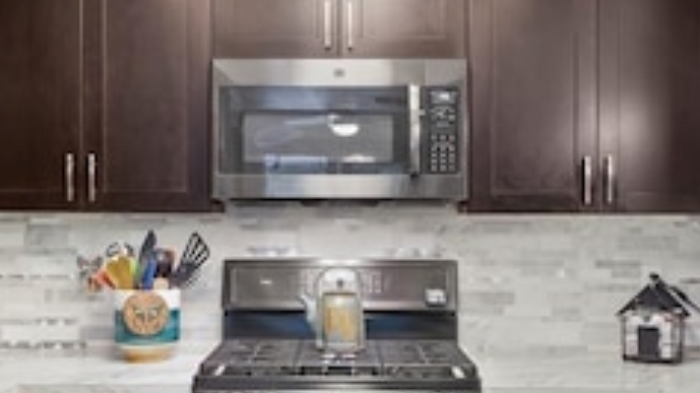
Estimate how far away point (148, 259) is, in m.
3.272
